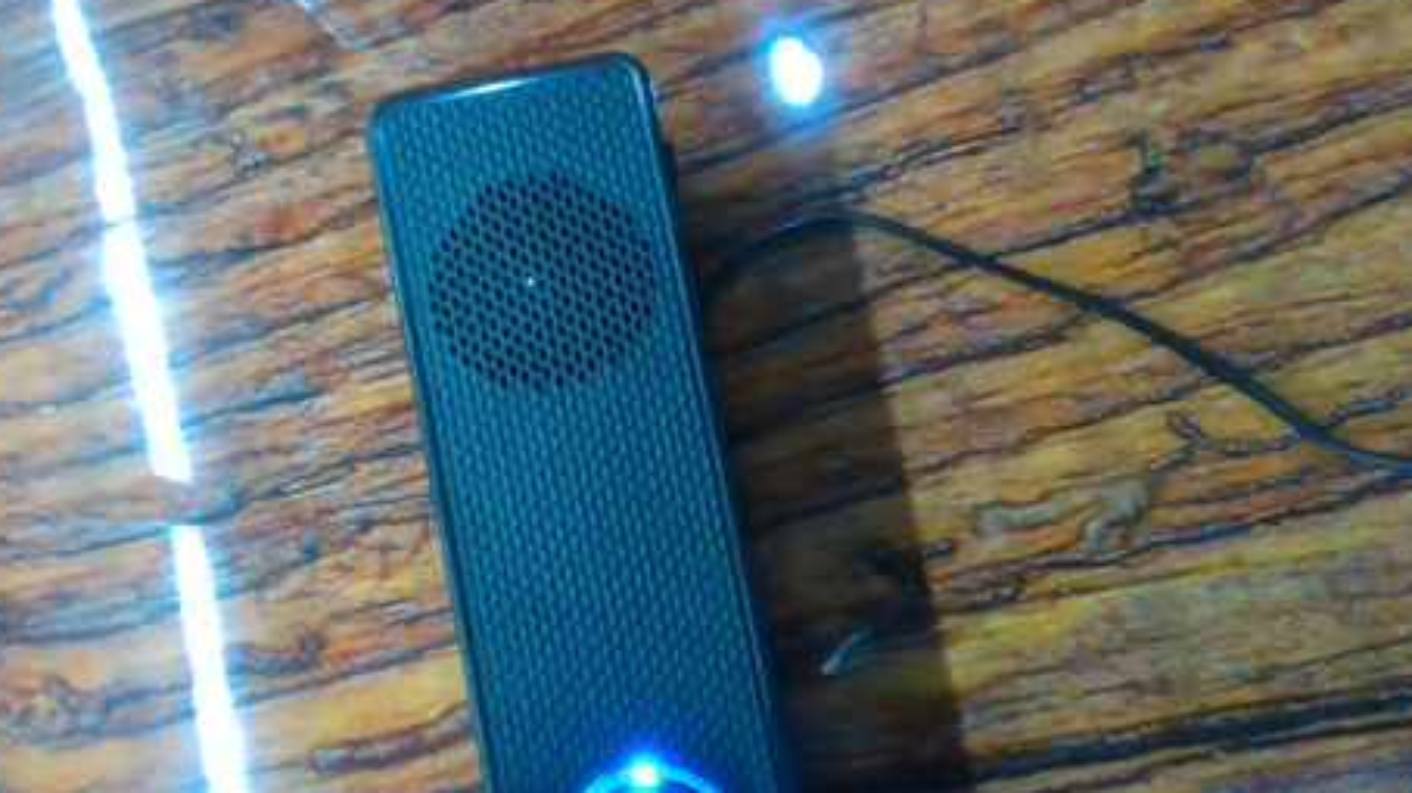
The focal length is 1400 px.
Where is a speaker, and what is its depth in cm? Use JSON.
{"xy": [623, 691], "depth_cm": 26.6}
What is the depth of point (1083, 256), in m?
0.318
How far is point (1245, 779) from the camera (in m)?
0.304
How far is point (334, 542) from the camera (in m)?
0.341
